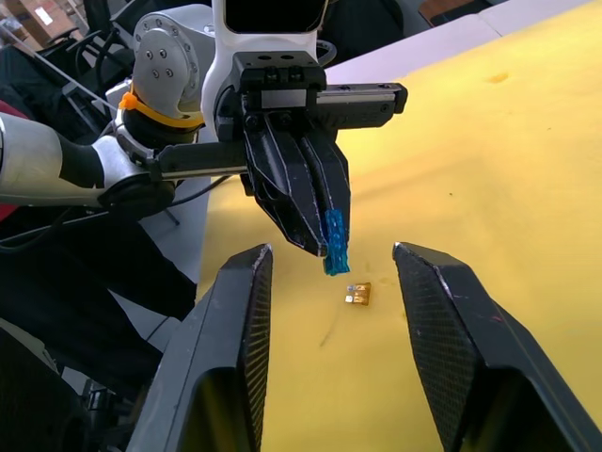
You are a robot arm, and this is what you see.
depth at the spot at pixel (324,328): 28 centimeters
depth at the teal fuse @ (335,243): 11 centimeters
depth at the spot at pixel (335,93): 15 centimeters
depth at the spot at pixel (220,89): 17 centimeters
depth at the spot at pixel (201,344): 6 centimeters
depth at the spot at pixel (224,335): 6 centimeters
